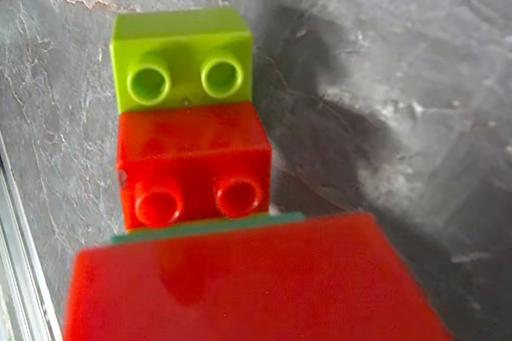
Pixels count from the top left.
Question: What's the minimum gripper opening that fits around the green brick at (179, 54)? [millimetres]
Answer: 22 millimetres.

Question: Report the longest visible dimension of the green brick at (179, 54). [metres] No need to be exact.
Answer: 0.03 metres.

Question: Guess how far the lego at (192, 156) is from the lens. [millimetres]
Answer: 90 millimetres.

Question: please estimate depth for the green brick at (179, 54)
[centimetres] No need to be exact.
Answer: 10 centimetres.

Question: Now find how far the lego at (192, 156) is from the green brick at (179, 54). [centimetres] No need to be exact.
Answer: 2 centimetres.

